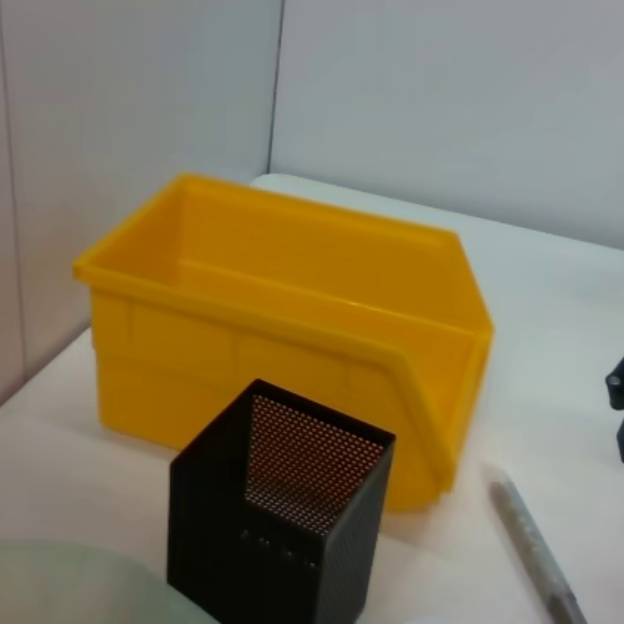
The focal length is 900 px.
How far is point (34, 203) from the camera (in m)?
0.541
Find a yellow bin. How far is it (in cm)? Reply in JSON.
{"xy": [226, 284], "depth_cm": 59.8}
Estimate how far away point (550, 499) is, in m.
0.518
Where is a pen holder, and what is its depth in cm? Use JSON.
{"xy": [280, 487], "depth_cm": 43.6}
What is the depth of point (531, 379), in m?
0.617
